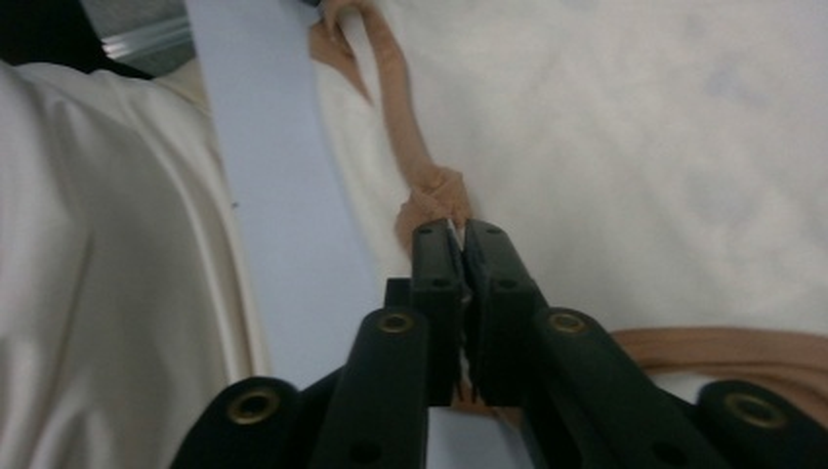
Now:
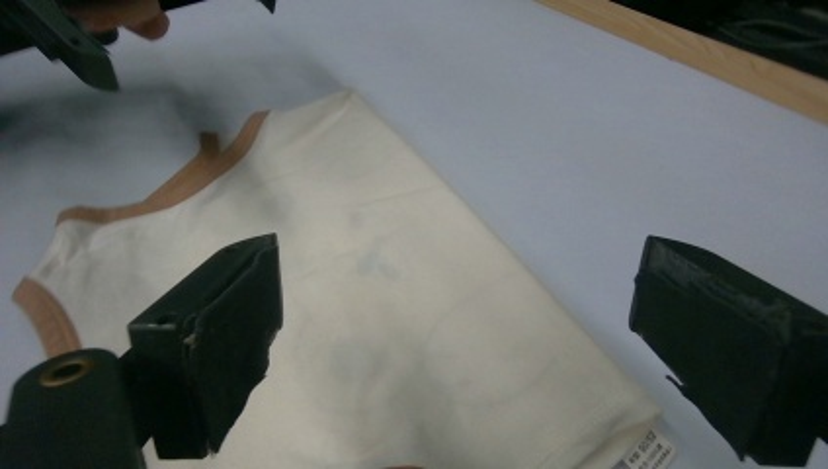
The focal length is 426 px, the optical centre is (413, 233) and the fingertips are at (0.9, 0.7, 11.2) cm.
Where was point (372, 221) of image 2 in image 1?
[719, 30]
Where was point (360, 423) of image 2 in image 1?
[736, 271]
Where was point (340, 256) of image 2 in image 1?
[679, 69]
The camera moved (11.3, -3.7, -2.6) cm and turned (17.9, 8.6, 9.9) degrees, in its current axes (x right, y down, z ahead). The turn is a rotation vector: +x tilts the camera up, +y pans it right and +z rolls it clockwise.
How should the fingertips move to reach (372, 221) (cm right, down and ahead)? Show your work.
Match in image 1: (719, 30)
Lens distortion: small
With the camera's turn undone = (719, 30) rotated by (-17.9, -8.6, -9.9) degrees = (586, 150)
Parallax in x = 586 - 372 = 214 px
Pixels from centre = 586 - 413 = 173 px
Depth = (focal length * move right - pixels from centre * move ahead) / parallax = (426 * 11.3 - 173 * (-2.6)) / 214 = (4813.8 - (-449.8)) / 214 = 5263.6 / 214 = 24.6 cm
Right of the camera = (x - centre x) * depth / focal length = (372 - 413) * 24.6 / 426 = -2.4 cm
Down from the camera = (y - centre y) * depth / focal length = (221 - 233) * 24.6 / 426 = -0.7 cm
Offset = (right, down, depth) - fingertips = (-2.4, -0.7, 24.6) - (0.9, 0.7, 11.2) = (-3.3, -1.4, 13.4) cm
Would closing now pinch that exact spot? no
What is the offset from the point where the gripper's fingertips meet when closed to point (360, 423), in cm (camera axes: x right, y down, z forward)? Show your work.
Match in image 1: (736, 271)
Lens distortion: small
With the camera's turn undone = (736, 271) rotated by (-17.9, -8.6, -9.9) degrees = (672, 351)
Parallax in x = 672 - 360 = 312 px
Pixels from centre = 672 - 413 = 259 px
Depth = (focal length * move right - pixels from centre * move ahead) / parallax = (426 * 11.3 - 259 * (-2.6)) / 312 = (4813.8 - (-673.4)) / 312 = 5487.2 / 312 = 17.6 cm
Right of the camera = (x - centre x) * depth / focal length = (360 - 413) * 17.6 / 426 = -2.2 cm
Down from the camera = (y - centre y) * depth / focal length = (423 - 233) * 17.6 / 426 = 7.8 cm
Offset = (right, down, depth) - fingertips = (-2.2, 7.8, 17.6) - (0.9, 0.7, 11.2) = (-3.1, 7.1, 6.4) cm
Would closing now pinch that exact spot? no
